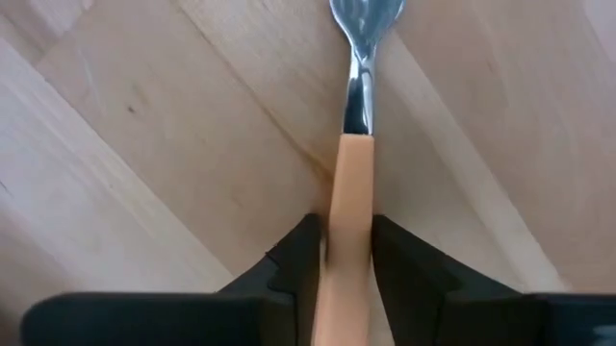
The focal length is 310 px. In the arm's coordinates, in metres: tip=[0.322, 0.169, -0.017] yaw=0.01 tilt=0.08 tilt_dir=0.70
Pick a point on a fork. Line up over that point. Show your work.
Fork: pixel (351, 144)
Where the gripper would land: (339, 230)
Gap right in the picture ~ 0.001 m
Gap up in the picture ~ 0.033 m
Picture right, in the arm's axes = (cos(yaw), sin(yaw)) = (cos(0.01), sin(0.01)) = (1.000, 0.010)
Picture up, in the arm's axes = (-sin(yaw), cos(yaw)) = (-0.010, 1.000)
Move = gap right * picture right + gap up * picture up = 0.001 * (1.000, 0.010) + 0.033 * (-0.010, 1.000) = (0.001, 0.033) m
Target = tip + move = (0.322, 0.169) + (0.001, 0.033) = (0.323, 0.202) m
Length of the move = sqrt(0.001**2 + 0.033**2) = 0.033 m
Already lined up (within 0.02 m)? 0.033 >= 0.02, so no
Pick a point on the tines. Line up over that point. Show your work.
Tines: pixel (364, 19)
Where the gripper would land: (339, 230)
Gap right in the picture ~ 0.004 m
Gap up in the picture ~ 0.066 m
Picture right, in the arm's axes = (cos(yaw), sin(yaw)) = (cos(0.01), sin(0.01)) = (1.000, 0.010)
Picture up, in the arm's axes = (-sin(yaw), cos(yaw)) = (-0.010, 1.000)
Move = gap right * picture right + gap up * picture up = 0.004 * (1.000, 0.010) + 0.066 * (-0.010, 1.000) = (0.003, 0.066) m
Target = tip + move = (0.322, 0.169) + (0.003, 0.066) = (0.325, 0.235) m
Length of the move = sqrt(0.003**2 + 0.066**2) = 0.066 m
Already lined up (within 0.02 m)? 0.066 >= 0.02, so no
